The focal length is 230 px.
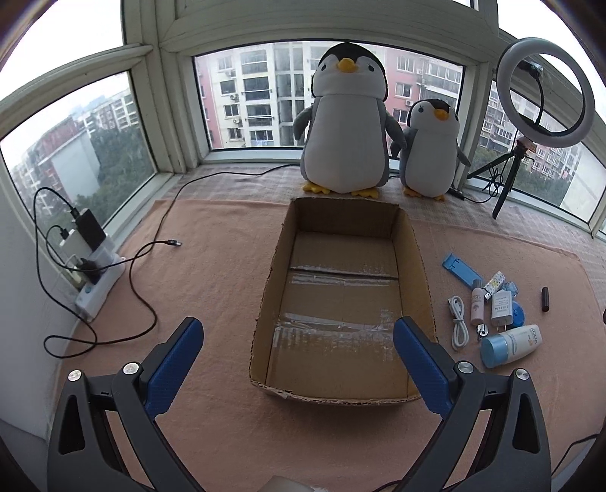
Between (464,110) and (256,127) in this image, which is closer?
(464,110)

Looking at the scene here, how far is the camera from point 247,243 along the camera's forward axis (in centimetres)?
35.9

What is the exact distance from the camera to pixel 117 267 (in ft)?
1.017

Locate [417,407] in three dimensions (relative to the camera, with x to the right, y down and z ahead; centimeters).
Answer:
(12.8, 16.8, 18.6)

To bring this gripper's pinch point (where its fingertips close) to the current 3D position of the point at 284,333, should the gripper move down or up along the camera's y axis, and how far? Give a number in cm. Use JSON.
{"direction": "down", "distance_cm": 5.9}

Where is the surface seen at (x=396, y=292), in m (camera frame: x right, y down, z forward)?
(0.128, 0.054, 0.285)

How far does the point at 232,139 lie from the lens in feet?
1.827

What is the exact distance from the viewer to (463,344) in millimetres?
216

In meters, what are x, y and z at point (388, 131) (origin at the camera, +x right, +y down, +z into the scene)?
(0.172, -0.229, 0.381)

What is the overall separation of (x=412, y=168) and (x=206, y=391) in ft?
1.637

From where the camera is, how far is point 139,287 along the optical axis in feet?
0.995

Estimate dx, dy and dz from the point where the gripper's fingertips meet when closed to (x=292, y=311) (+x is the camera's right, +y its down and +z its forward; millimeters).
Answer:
(-7, 37, 143)

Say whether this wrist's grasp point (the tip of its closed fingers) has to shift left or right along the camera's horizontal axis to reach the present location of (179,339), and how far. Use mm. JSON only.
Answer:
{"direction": "left", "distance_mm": 50}

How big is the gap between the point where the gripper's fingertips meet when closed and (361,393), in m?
0.148

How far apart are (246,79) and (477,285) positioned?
619 mm

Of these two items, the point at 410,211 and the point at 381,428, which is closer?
the point at 381,428

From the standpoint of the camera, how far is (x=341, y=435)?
17.7 cm

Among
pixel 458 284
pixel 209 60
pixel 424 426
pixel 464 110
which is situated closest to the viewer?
pixel 424 426

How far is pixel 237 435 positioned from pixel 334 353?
0.139m

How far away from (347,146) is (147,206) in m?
0.444

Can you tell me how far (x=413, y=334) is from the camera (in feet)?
0.291

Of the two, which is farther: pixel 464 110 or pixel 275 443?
pixel 464 110

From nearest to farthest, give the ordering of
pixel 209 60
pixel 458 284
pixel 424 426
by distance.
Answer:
pixel 424 426, pixel 458 284, pixel 209 60

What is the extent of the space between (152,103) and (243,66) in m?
0.233

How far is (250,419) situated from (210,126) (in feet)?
2.103

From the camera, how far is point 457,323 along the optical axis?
0.237 m

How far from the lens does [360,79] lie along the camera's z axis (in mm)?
297
